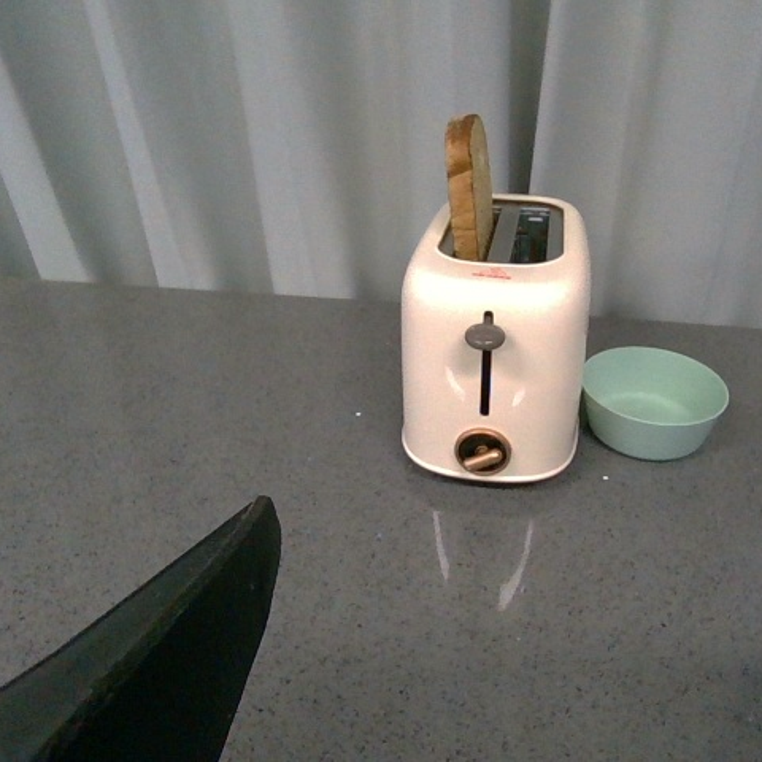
Distance of the cream toaster from the gripper fingertips? Round it. -> 28cm
